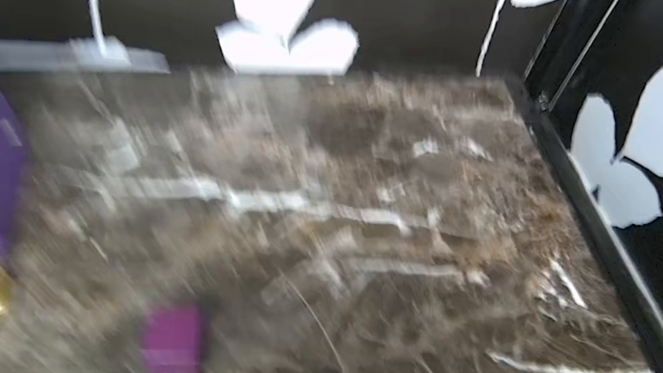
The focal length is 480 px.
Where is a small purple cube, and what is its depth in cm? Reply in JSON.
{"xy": [171, 349], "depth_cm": 26.4}
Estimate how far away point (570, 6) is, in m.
0.461
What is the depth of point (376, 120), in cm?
44.5
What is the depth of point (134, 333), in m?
0.298
